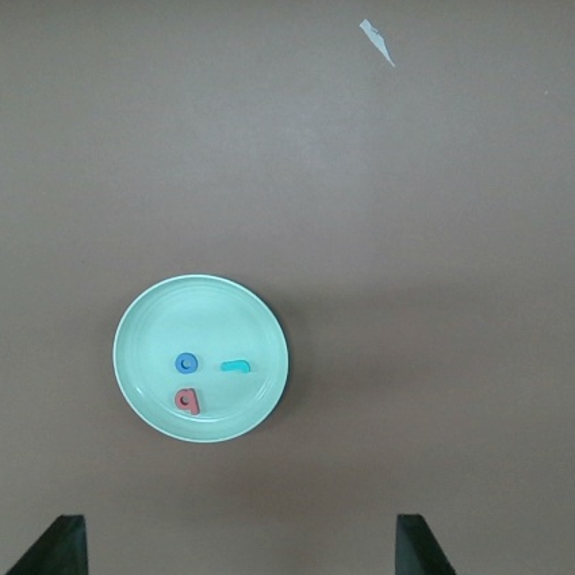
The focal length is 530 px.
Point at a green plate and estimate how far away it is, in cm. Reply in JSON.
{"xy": [198, 348], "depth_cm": 60.9}
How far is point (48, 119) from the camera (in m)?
0.561
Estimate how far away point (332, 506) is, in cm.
65.6
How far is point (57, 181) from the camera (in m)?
0.576
